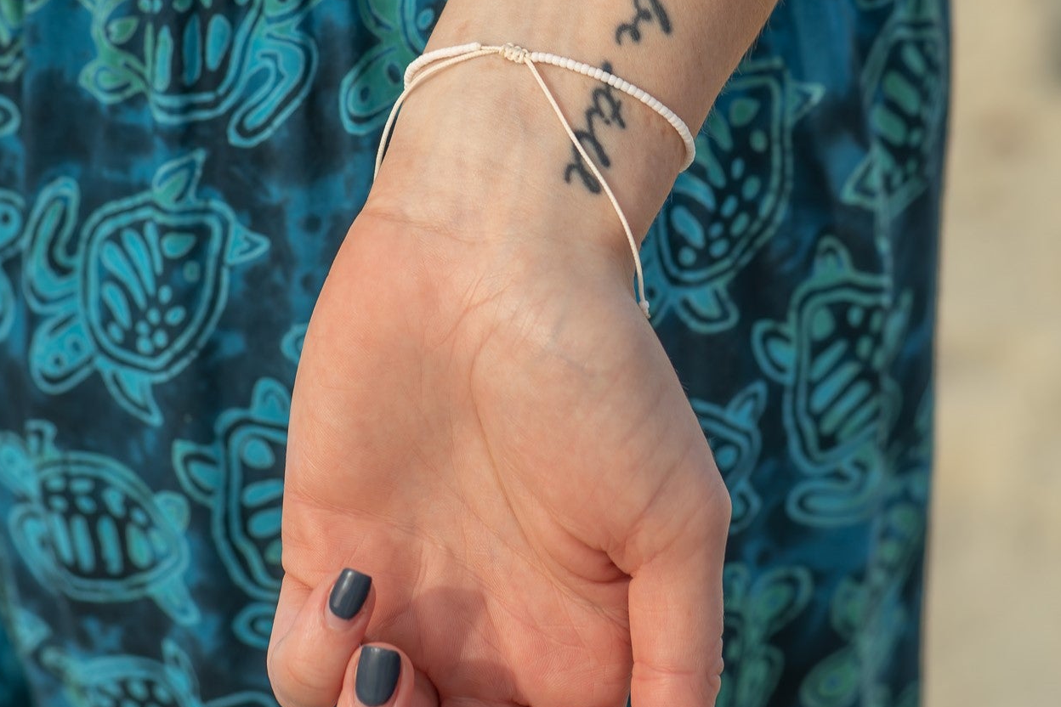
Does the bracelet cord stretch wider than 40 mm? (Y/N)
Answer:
Y
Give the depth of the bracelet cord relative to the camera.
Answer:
about 463 mm
